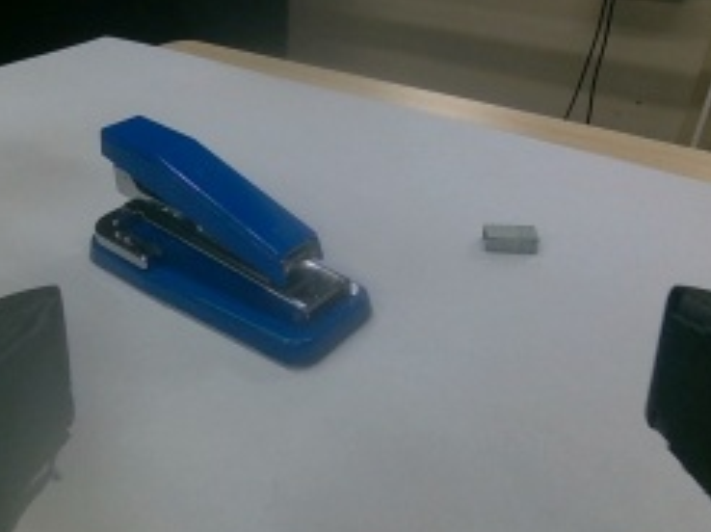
To place the small staple block near [507, 238] at the blue stapler near [200, 241], which direction across the image would it travel, left or right?
A. left
B. right
A
Is the blue stapler near [200, 241] over 11 cm wide?
A. No
B. Yes
A
